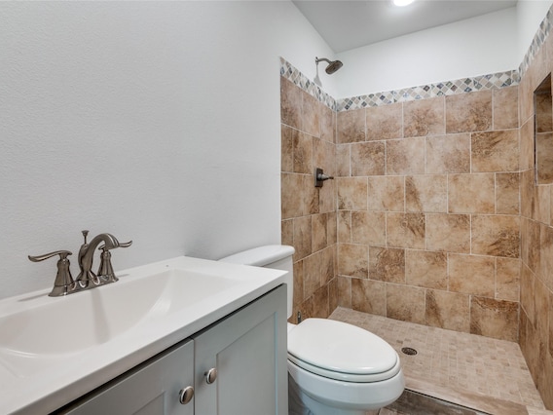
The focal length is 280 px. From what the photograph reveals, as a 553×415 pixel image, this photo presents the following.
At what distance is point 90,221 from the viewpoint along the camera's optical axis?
0.84 m

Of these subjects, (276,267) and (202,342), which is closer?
(202,342)

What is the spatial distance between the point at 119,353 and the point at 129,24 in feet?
3.25

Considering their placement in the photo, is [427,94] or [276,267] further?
[427,94]

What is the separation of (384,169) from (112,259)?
2.09 m

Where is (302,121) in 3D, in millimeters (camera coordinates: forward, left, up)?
(1998, -189, 616)

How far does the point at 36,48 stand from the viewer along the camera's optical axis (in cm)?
74

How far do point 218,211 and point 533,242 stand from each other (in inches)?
71.4

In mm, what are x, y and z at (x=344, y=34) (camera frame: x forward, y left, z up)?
(2249, -552, 1400)

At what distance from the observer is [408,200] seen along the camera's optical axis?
7.41 ft

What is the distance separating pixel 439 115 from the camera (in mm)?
2130

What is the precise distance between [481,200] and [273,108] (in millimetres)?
1663

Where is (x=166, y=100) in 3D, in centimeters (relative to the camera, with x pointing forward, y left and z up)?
(106, 41, 40)

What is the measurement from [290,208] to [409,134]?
121cm

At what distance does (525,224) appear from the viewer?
1769mm

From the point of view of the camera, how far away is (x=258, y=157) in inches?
61.4

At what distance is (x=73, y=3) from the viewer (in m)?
0.81

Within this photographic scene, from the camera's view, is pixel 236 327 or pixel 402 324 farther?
pixel 402 324

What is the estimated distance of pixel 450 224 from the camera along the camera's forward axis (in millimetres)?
2123

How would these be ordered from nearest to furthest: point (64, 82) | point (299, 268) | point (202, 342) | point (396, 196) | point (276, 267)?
point (202, 342), point (64, 82), point (276, 267), point (299, 268), point (396, 196)

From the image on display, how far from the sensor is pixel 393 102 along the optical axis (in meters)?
2.29

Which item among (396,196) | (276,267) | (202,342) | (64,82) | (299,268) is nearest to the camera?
(202,342)

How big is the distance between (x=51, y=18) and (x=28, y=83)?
19 cm
